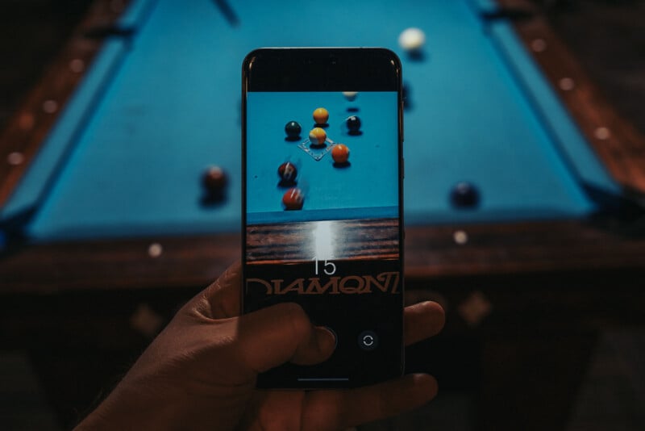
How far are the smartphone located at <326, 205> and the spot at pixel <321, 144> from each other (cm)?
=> 2.8 cm
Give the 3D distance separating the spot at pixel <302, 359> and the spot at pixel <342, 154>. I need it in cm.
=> 9.4 cm
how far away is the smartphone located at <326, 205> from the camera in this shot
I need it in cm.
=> 36.9 cm
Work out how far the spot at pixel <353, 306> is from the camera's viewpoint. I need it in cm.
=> 36.5 cm
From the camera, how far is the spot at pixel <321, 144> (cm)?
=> 36.7 cm
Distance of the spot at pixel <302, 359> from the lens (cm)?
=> 36.0 cm
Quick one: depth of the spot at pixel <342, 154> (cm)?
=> 36.5 cm
